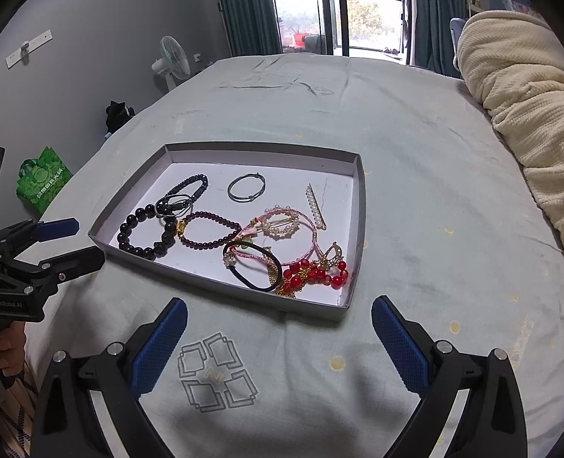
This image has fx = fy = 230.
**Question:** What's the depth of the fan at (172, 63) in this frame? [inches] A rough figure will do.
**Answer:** 47 in.

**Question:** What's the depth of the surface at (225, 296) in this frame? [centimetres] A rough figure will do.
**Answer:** About 19 cm from the camera.

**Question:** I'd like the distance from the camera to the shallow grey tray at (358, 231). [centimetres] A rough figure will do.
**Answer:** About 20 cm.

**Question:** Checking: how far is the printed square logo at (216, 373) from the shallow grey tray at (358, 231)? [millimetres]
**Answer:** Roughly 169 mm.

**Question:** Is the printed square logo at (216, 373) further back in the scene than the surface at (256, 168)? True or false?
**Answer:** false

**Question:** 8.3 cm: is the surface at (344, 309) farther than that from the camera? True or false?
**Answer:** true

